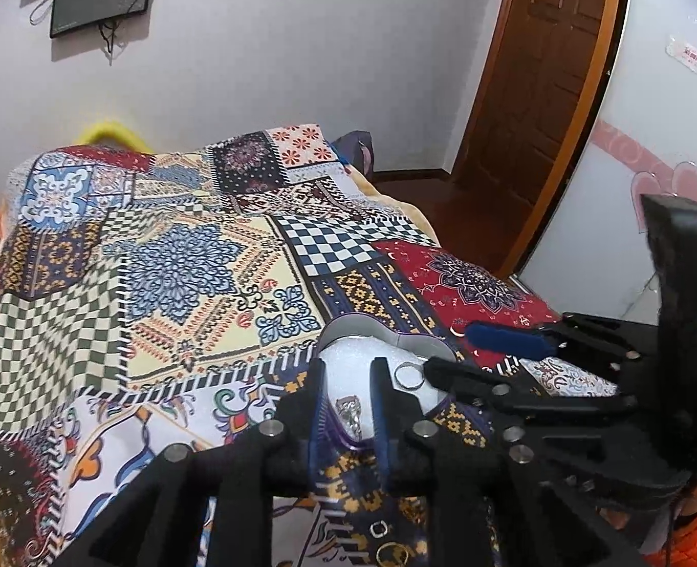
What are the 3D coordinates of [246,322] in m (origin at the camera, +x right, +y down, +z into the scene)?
(-0.084, 0.032, 0.250)

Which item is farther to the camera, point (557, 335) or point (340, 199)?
point (340, 199)

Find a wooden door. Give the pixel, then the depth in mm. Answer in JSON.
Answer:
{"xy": [539, 87], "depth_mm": 1265}

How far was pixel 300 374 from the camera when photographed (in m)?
0.23

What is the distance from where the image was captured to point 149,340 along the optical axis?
21.8 centimetres

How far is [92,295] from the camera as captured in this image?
23.9cm

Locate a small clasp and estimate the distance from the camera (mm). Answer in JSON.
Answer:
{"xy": [379, 529], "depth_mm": 145}

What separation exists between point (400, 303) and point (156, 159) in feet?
2.05

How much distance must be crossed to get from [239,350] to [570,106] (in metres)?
1.82

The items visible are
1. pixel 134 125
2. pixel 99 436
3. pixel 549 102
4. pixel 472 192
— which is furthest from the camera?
pixel 472 192

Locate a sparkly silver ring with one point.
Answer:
(350, 411)

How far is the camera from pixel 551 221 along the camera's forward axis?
101.4cm

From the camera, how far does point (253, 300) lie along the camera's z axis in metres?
0.26

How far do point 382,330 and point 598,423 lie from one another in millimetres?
166

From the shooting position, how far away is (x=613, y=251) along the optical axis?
79.0cm

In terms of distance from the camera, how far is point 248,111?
1.19 meters

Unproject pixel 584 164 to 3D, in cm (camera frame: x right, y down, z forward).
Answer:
(83.8, -42.9, 82.7)

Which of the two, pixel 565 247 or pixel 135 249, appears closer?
pixel 135 249

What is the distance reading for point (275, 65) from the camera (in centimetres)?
109.0

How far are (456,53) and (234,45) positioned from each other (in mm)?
1320
